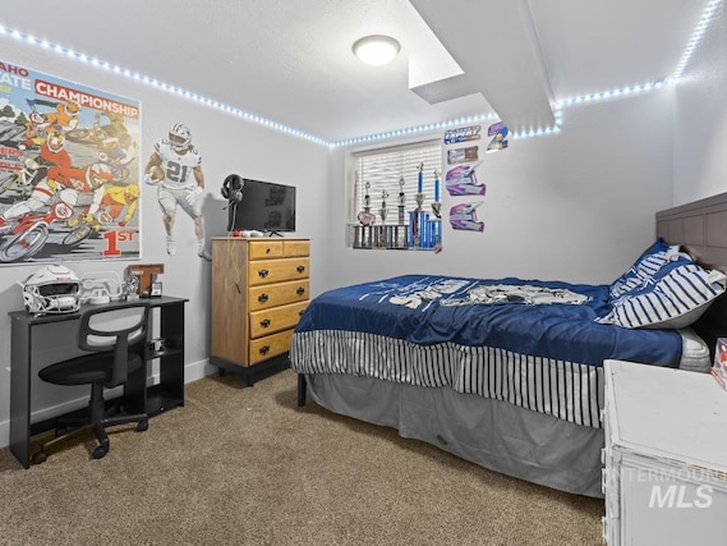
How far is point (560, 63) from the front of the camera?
260 cm

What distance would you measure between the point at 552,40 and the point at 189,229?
2933mm

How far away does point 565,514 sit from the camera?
1662mm

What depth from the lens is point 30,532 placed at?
1.50 m

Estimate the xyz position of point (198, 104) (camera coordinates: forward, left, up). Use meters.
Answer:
(3.16, 1.39, 1.42)

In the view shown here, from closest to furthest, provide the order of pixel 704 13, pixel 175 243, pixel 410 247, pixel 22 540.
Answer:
pixel 22 540
pixel 704 13
pixel 175 243
pixel 410 247

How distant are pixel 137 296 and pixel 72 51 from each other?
163 centimetres

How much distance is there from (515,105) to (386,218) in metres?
1.88

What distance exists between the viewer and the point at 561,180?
3.32m

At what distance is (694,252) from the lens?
2.04m

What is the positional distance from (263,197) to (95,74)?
4.80 ft

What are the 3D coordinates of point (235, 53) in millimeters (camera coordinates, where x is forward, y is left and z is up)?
(2441, 829, 1424)

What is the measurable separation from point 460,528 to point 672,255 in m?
1.78

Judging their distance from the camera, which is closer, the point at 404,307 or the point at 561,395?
the point at 561,395

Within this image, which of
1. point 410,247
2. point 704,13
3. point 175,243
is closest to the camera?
point 704,13

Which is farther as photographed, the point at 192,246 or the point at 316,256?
the point at 316,256

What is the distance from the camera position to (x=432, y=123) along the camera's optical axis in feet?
12.8

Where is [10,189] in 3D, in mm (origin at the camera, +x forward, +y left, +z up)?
(2175, 2064, 486)

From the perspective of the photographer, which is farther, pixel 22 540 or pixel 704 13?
pixel 704 13

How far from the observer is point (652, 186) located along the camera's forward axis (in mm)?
2989

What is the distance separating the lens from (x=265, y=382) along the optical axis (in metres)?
3.15

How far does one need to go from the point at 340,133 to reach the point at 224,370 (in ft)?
9.17

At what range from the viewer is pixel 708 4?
6.40 feet
